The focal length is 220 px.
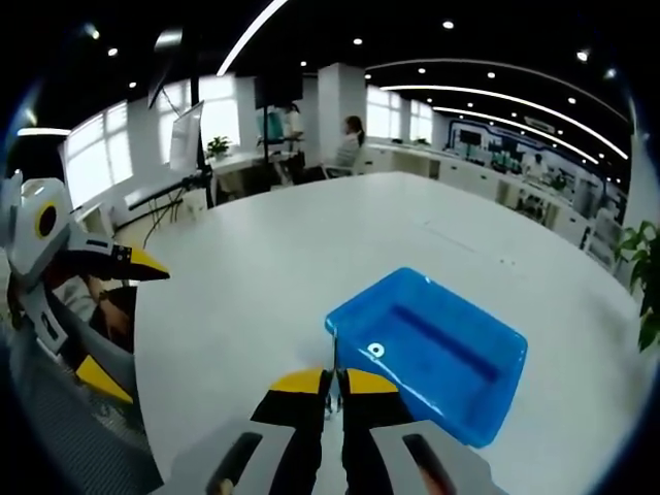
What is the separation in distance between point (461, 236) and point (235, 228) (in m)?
0.504

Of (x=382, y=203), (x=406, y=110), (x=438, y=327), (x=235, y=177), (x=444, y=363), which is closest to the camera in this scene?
(x=444, y=363)

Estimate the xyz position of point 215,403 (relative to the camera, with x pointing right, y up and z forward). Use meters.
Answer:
(-0.108, -0.128, 0.150)

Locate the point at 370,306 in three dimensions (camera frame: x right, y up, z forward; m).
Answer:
(0.039, -0.043, 0.217)

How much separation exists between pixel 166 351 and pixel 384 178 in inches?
35.87

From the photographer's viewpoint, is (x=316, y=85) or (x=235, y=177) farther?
(x=316, y=85)

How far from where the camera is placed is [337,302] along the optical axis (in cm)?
26.6

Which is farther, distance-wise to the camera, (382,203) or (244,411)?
(382,203)

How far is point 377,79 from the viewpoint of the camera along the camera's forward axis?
380.1cm

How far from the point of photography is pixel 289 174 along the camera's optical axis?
2.202 meters

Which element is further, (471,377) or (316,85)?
(316,85)

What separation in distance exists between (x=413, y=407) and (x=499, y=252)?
0.411 meters

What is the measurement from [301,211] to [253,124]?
4.219m

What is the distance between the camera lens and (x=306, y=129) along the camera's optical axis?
3.959 metres

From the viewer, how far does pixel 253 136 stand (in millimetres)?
3583

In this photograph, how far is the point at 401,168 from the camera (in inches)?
119.64

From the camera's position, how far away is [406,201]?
60.7cm

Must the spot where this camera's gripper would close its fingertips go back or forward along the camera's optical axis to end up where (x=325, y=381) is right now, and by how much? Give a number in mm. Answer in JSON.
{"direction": "back", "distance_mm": 37}

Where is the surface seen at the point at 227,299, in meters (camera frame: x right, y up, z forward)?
(-0.141, -0.047, 0.268)

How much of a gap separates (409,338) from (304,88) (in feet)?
16.468

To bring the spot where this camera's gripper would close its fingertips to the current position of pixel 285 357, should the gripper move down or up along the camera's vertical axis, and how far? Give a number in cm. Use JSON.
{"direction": "down", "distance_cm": 3.1}

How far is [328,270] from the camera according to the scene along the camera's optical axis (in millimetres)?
321

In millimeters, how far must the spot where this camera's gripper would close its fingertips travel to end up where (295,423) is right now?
72

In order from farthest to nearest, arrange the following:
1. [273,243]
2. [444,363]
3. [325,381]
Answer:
[273,243] → [444,363] → [325,381]

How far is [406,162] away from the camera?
3022 millimetres

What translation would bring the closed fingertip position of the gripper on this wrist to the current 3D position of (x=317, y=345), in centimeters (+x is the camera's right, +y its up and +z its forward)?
(-2.0, -2.2, 8.9)

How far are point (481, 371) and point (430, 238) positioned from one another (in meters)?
0.296
